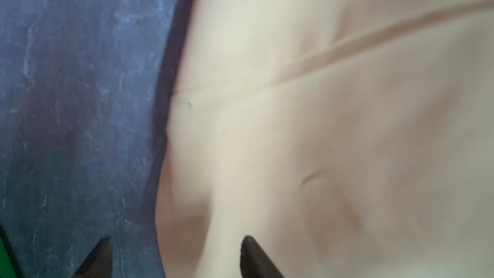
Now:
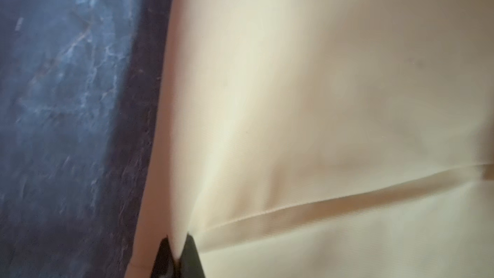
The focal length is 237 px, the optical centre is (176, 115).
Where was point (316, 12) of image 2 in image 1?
out of view
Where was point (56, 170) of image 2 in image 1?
[143, 65]
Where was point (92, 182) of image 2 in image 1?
[171, 72]
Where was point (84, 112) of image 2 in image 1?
[161, 14]
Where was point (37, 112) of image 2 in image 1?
[127, 20]
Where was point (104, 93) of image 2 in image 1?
out of view
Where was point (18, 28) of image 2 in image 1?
out of view
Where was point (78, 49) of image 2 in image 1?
out of view
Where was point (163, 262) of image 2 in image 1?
on the gripper
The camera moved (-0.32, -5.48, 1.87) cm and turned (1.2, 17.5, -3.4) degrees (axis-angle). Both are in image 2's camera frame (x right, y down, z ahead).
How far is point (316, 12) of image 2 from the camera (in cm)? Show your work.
Match in image 1: out of view, so can't triangulate
Depth by eye ≈ 9.4 cm
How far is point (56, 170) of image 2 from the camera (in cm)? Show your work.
Match in image 1: (143, 65)
Lens distortion: small
Corrected for the turn = (143, 65) rotated by (-1.2, -17.5, 3.4) degrees = (67, 61)
Disparity in y = 61 - 170 = -109 px
Pixels from centre = 61 - 115 = -54 px
Depth = (focal length × move down - pixels from centre × move ahead) / disparity = (237 × (-5.48) - (-54) × 1.87) / (-109) = (-1298.76 - (-100.98)) / (-109) = -1197.78 / (-109) = 11.0 cm
